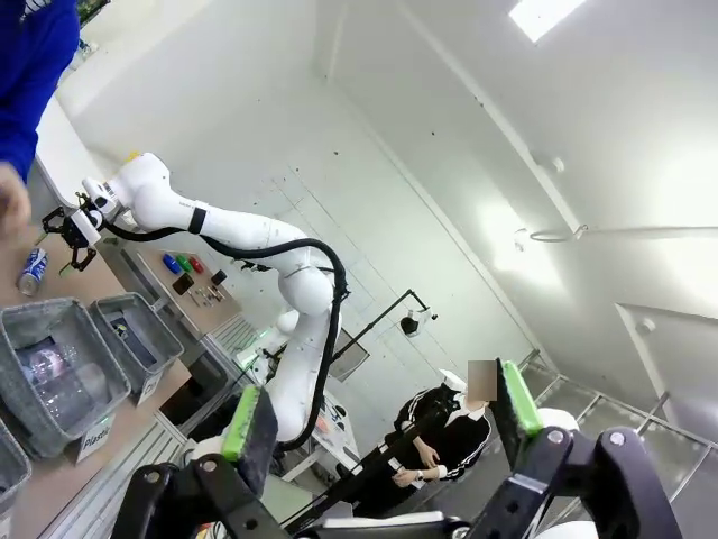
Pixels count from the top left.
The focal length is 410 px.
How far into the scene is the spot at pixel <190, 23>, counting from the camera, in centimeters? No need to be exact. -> About 177 centimeters from the camera.
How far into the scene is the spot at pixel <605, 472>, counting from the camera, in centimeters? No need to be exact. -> About 8 centimeters from the camera.
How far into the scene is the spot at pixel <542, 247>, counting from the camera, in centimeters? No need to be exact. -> About 256 centimeters from the camera.
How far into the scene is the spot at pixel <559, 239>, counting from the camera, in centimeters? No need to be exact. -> About 226 centimeters from the camera.
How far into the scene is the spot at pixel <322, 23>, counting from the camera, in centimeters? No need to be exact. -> About 277 centimeters from the camera.
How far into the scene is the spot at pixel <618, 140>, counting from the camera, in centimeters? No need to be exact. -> About 139 centimeters from the camera.
